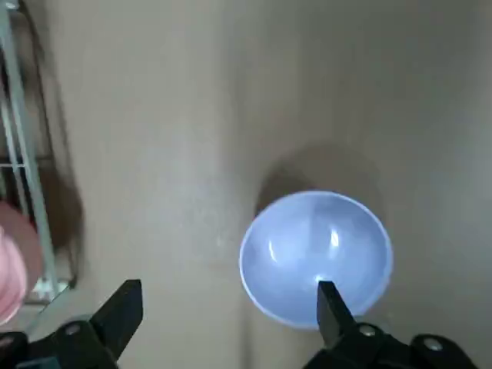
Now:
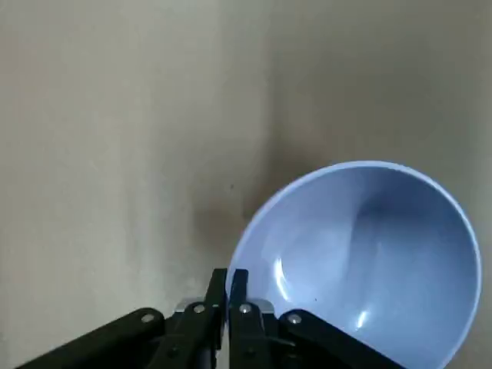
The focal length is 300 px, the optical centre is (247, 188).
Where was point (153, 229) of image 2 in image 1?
[193, 205]
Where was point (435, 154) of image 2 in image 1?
[378, 158]
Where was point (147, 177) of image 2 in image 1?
[189, 172]
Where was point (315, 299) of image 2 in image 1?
[296, 249]
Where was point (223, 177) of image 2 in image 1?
[239, 173]
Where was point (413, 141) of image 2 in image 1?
[364, 149]
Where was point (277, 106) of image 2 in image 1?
[274, 126]
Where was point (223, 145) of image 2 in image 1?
[239, 152]
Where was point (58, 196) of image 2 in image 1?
[131, 184]
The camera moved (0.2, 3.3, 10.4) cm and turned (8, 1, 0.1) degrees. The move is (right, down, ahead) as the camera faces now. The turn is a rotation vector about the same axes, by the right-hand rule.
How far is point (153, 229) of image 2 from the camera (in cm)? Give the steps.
Match in image 1: (193, 205)
Lens distortion: small
Without the rotation = (193, 205) rotated by (-8, -1, -0.1) degrees = (187, 248)
Shift in x = 187 − 153 = 34 px
Pixels from centre = 187 − 247 = -60 px
Depth = (focal length × move right − pixels from centre × move ahead) / shift = (300 × 0.2 − (-60) × 10.4) / 34 = (60 − (-624)) / 34 = 684 / 34 = 20.1 cm
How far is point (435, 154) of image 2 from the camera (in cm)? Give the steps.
Match in image 1: (378, 158)
Lens distortion: small
Without the rotation = (378, 158) rotated by (-8, -1, -0.1) degrees = (371, 200)
Shift in x = 371 − 435 = -64 px
Pixels from centre = 371 − 247 = 124 px
Depth = (focal length × move right − pixels from centre × move ahead) / shift = (300 × 0.2 − 124 × 10.4) / (-64) = (60 − 1289.6) / (-64) = -1229.6 / (-64) = 19.2 cm
